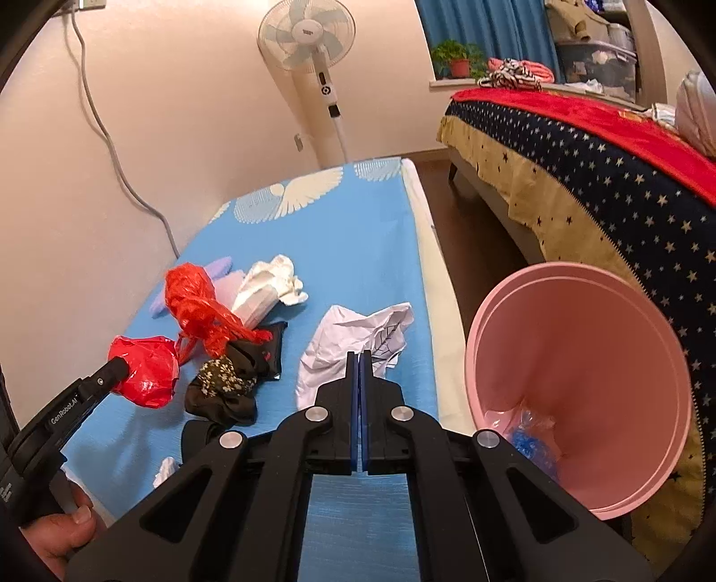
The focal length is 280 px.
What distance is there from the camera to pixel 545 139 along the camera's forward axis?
0.32 meters

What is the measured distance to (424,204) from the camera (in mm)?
367

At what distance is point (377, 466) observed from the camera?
6.5cm

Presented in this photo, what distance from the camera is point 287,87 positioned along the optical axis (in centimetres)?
110.7

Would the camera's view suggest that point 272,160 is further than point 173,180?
Yes

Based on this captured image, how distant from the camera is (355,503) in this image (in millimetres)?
127

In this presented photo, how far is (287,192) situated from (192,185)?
0.780 ft

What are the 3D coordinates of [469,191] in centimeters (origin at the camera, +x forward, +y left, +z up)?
(113.1, -51.2, 47.2)

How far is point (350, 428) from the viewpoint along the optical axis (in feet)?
0.25

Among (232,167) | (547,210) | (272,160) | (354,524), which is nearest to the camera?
(354,524)

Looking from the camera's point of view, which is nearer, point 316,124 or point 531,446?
point 531,446

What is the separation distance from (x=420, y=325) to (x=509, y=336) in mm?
138

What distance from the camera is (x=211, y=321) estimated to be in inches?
8.88

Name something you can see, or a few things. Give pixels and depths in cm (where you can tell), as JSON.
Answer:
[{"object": "star-patterned cover", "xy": [604, 179]}, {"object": "crumpled white paper", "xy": [353, 340], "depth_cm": 15.0}, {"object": "dark floral cloth", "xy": [223, 381], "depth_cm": 18.0}, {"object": "blue mat", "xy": [358, 250], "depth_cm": 32.1}, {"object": "pink bin", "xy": [581, 402], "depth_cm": 26.6}, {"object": "standing fan", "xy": [313, 40]}]

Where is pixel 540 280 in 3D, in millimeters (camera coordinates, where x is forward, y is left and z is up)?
(243, -192, 14)

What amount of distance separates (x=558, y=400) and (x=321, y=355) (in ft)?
1.27

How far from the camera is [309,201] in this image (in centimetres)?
49.6

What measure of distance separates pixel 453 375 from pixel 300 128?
148.3 centimetres
